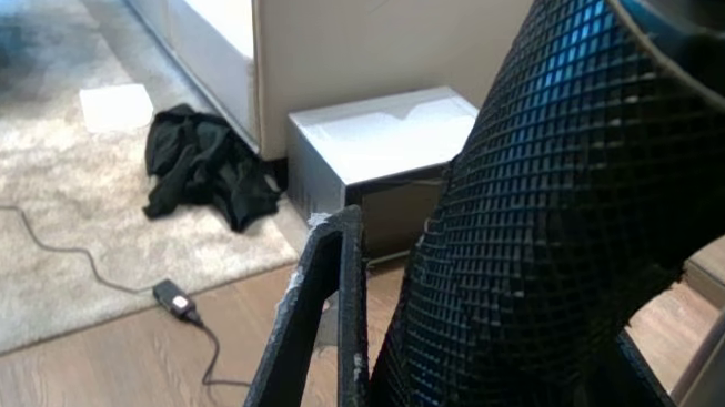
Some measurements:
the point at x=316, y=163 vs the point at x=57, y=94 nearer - the point at x=316, y=163
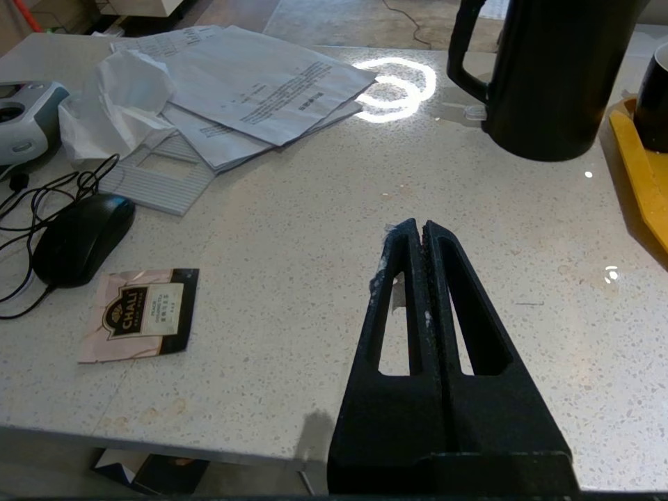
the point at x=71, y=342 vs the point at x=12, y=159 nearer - the point at x=71, y=342
